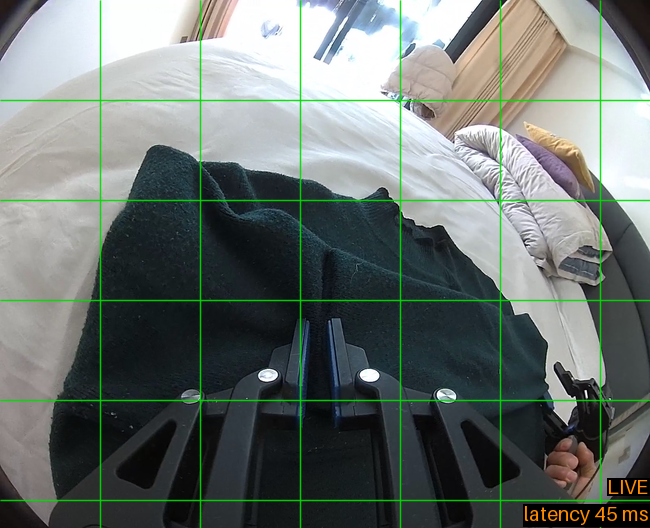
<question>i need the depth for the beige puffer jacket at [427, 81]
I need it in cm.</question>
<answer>154.6 cm.</answer>
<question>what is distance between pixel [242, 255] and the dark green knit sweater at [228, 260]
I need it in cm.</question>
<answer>0.8 cm.</answer>
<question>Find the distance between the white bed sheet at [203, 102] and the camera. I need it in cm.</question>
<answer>27.0 cm.</answer>
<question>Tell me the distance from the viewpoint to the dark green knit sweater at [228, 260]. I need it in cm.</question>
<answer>13.0 cm.</answer>
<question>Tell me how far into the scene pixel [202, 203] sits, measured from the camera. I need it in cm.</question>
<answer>13.9 cm.</answer>
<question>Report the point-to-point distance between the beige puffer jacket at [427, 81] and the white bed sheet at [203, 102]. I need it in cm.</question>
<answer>207.9 cm.</answer>
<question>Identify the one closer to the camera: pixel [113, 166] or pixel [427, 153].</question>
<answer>Pixel [113, 166].</answer>
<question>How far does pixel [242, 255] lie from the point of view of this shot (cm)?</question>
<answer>13.4 cm.</answer>
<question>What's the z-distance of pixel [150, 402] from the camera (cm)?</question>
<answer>8.4 cm.</answer>
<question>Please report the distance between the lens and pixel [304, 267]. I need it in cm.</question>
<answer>14.0 cm.</answer>
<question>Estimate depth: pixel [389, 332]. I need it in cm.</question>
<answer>16.1 cm.</answer>
